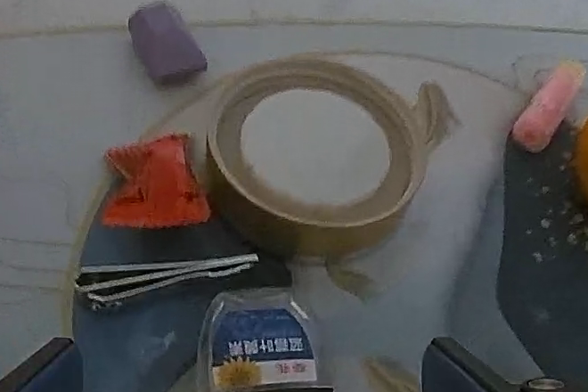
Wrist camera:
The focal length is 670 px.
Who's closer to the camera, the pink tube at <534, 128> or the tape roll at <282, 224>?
The tape roll.
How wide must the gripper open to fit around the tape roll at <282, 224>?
Around 7.3 centimeters.
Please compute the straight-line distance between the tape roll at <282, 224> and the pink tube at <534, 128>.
Around 12.7 centimeters.
